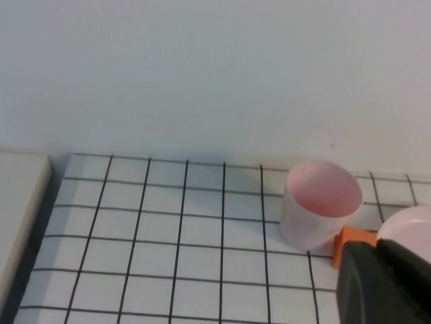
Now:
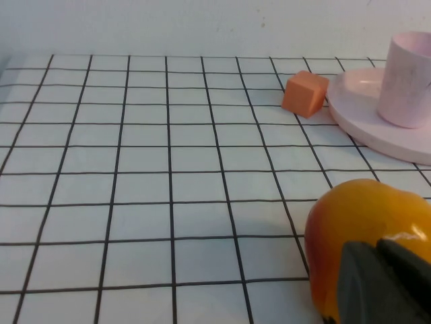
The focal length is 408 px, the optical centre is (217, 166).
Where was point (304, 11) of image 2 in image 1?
[379, 140]
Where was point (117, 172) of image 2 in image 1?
out of view
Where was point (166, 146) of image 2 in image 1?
[216, 323]
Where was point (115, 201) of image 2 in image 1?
out of view
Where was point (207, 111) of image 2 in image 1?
[261, 264]
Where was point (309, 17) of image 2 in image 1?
[383, 146]
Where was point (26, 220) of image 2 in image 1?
out of view
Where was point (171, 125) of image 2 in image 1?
[223, 286]
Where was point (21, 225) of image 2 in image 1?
out of view
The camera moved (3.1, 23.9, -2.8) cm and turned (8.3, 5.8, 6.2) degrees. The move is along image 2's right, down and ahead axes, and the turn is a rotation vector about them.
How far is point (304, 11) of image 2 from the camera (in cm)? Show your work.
Same point in image 1: (379, 140)
Lens distortion: small
Corrected for the turn = (379, 140) rotated by (-8.3, -5.8, -6.2) degrees = (332, 184)
Parallax in y = 184 - 11 = 173 px
Pixels from centre = 184 - 166 = 18 px
Depth = (focal length × move down - pixels from centre × move ahead) / parallax = (408 × 23.9 - 18 × (-2.8)) / 173 = (9751.2 - (-50.4)) / 173 = 9801.6 / 173 = 56.7 cm
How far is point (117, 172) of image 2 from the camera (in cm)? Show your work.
Same point in image 1: out of view, so can't triangulate
Estimated depth ≈ 37.9 cm
